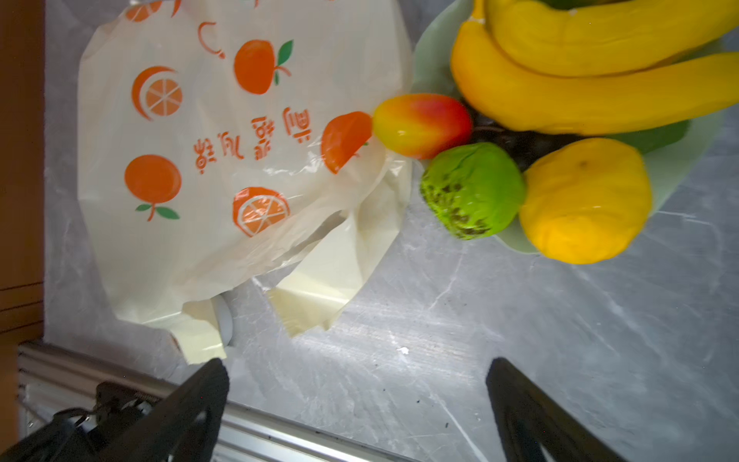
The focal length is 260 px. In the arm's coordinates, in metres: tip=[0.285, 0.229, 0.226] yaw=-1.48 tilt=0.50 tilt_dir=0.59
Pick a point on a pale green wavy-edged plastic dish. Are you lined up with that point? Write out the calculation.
Pale green wavy-edged plastic dish: pixel (430, 64)
Going straight down, the gripper lands at: (410, 268)
Offset right in the picture: about 0.021 m
Offset up in the picture: about 0.187 m
Picture right, in the arm's axes = (cos(yaw), sin(yaw)) = (cos(-1.48), sin(-1.48)) = (0.091, -0.996)
Picture up, in the arm's axes = (-sin(yaw), cos(yaw)) = (0.996, 0.091)
Move = offset right * picture right + offset up * picture up = 0.021 * (0.091, -0.996) + 0.187 * (0.996, 0.091) = (0.188, -0.004) m
Goal = tip + move = (0.285, 0.229) + (0.188, -0.004) = (0.473, 0.225) m
Length of the move = sqrt(0.188^2 + (-0.004)^2) = 0.188 m
Lined up (within 0.02 m)? 0.188 >= 0.02, so no
